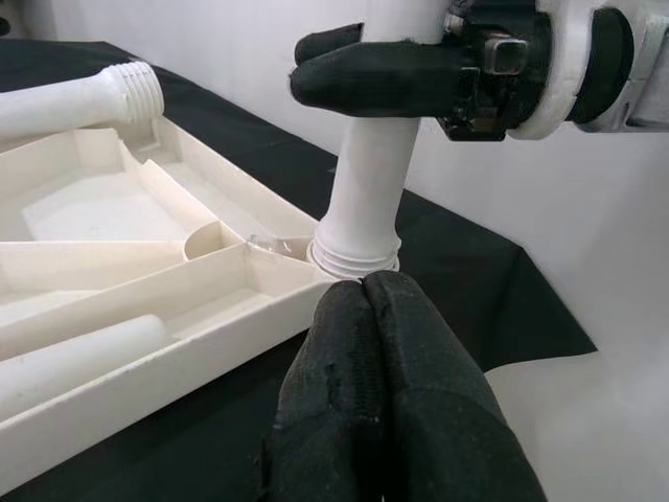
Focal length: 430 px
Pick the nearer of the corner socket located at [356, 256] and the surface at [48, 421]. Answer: The nearer one is the surface at [48, 421].
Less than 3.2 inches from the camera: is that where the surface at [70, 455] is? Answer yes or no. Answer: No.
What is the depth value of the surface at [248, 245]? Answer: It's about 10.4 inches away.
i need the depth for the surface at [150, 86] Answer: Close to 15.5 inches.
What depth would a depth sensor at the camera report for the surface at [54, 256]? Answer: Its depth is about 9.4 inches.
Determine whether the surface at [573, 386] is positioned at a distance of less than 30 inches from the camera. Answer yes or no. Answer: Yes.
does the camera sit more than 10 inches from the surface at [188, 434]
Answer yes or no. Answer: No.
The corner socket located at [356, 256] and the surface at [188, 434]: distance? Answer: The distance is about 4.9 inches.
